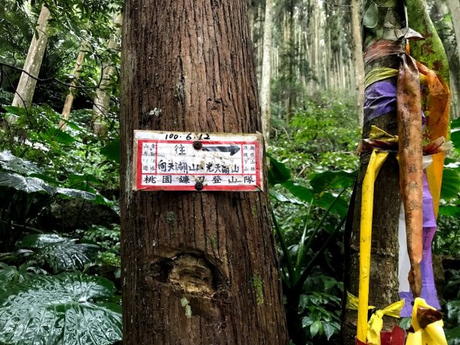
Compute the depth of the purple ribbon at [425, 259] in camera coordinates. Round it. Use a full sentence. The depth of the purple ribbon at [425, 259] is 34 inches.
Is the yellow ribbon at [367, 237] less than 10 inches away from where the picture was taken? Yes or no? no
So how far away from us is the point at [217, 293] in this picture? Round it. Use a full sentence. The distance between the lens and the point at [217, 293] is 30 inches.
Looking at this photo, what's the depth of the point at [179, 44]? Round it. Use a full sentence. The point at [179, 44] appears at a camera distance of 32 inches.
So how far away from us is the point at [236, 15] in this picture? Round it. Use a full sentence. The distance between the lens and the point at [236, 15] is 34 inches.
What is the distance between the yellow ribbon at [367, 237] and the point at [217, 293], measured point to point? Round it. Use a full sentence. The direct distance between the yellow ribbon at [367, 237] and the point at [217, 293] works out to 11 inches.
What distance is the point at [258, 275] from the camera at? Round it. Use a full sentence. The camera depth at the point at [258, 275] is 31 inches.
